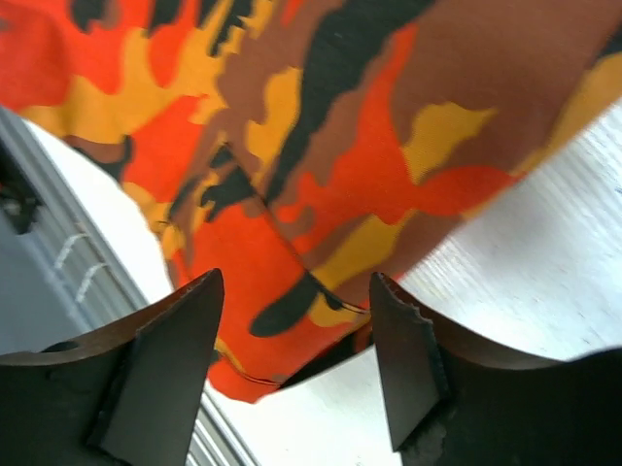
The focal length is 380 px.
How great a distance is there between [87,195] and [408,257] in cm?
34.1

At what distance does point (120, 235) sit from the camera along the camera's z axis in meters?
0.37

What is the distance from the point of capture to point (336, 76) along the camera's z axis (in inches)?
7.27

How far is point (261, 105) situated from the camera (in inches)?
8.51

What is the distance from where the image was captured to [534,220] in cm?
19.6

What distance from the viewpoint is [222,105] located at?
0.23m

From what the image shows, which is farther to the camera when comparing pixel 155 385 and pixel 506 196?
pixel 506 196

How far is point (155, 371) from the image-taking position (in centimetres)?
8.7

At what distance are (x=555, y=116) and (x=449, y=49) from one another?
4.8cm

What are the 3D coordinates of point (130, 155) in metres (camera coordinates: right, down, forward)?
(-0.132, -0.061, 0.277)

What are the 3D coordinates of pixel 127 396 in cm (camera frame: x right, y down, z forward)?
(-3.6, 3.1, 7.5)

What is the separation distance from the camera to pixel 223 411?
1.165ft

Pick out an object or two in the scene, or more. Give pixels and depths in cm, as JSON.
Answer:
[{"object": "trousers", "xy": [321, 116], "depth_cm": 19.1}]

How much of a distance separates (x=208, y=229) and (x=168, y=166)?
2.52 inches

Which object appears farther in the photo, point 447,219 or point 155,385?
point 447,219

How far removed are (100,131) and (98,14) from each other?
79 mm

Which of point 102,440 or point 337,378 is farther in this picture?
point 337,378

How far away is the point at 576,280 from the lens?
192 millimetres
